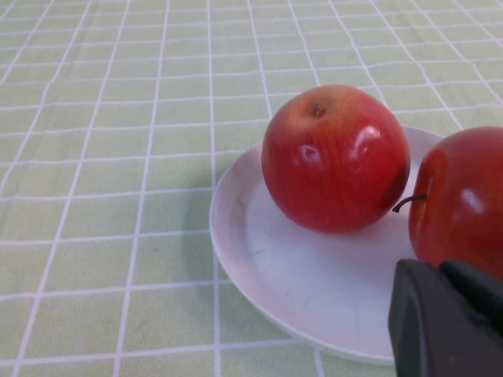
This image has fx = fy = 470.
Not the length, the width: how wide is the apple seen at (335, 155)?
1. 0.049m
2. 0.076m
2
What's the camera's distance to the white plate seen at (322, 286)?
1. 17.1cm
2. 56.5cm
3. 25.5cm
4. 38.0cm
3
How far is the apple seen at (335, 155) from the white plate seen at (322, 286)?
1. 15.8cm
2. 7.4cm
2
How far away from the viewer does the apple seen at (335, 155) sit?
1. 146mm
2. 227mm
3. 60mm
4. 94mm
2
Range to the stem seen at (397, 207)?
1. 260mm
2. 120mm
1
